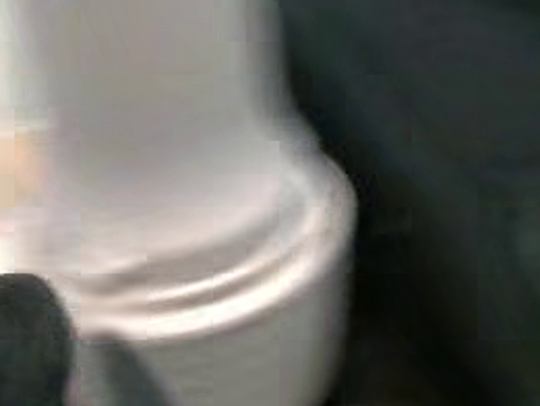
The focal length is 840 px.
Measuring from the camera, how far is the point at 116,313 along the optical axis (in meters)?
0.11

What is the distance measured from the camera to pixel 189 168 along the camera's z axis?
10.6 centimetres

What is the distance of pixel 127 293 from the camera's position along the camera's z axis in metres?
0.11

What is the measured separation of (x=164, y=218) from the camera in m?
0.11

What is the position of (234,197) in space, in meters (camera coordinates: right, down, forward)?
(-0.005, -0.001, 0.110)

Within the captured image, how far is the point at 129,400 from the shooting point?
0.12 m

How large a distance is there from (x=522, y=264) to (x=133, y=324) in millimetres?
50

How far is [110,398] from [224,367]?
17 millimetres

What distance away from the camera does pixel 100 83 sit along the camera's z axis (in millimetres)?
99

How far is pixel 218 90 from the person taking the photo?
0.10 m

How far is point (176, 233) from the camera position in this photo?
0.11 m

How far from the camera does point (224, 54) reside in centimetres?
9.8

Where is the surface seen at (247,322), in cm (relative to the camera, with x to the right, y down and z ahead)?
(-0.3, 1.6, 11.2)

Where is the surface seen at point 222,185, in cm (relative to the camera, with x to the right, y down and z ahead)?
(-0.6, -0.2, 10.9)
